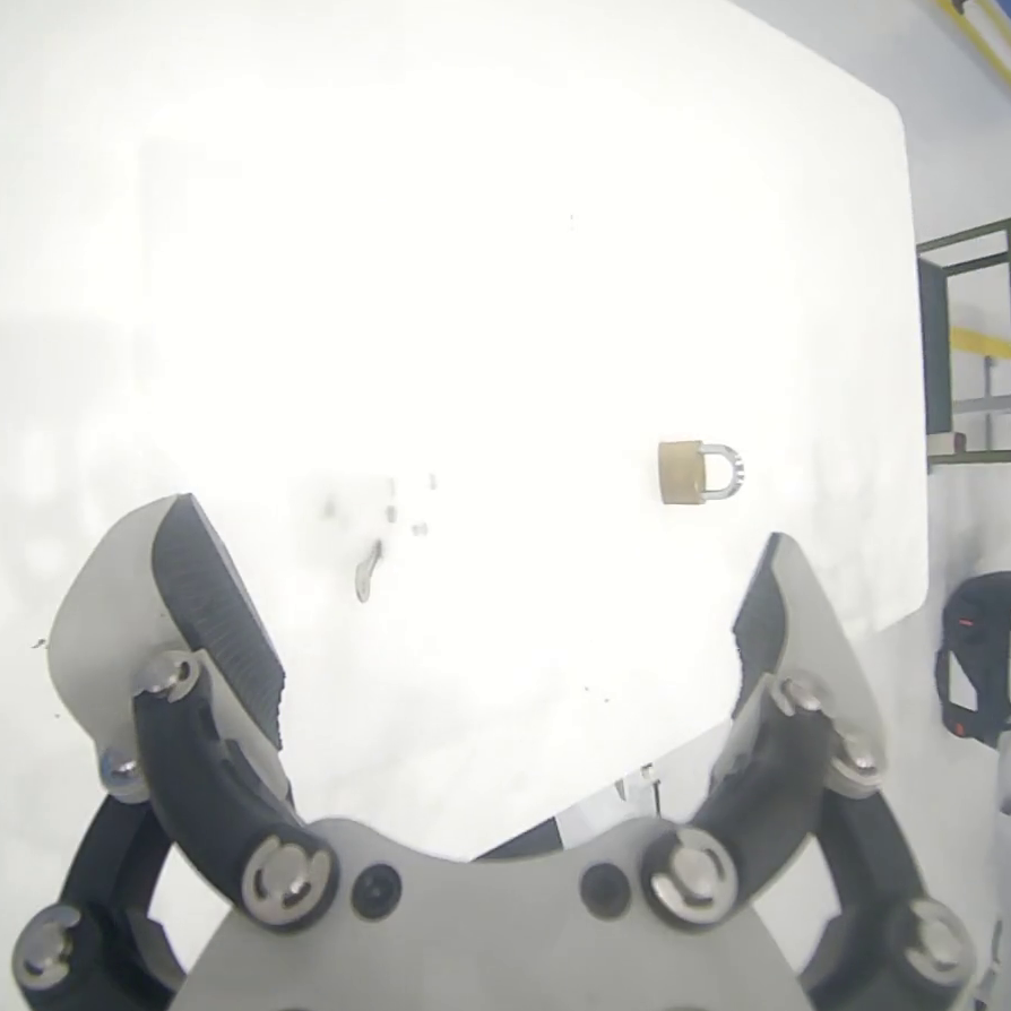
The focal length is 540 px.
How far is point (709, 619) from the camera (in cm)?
42.9
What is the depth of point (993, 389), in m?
2.541
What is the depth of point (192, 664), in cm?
8.3
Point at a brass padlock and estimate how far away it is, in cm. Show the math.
Position in the image: (682, 460)
Endpoints: (701, 442), (701, 503)
Size in pixels = 503 - 442 = 61 px
Physical size ≈ 4.2 cm
Depth = focal length · physical size / size in pixels = 540 · 4.2 / 61 = 37.2 cm
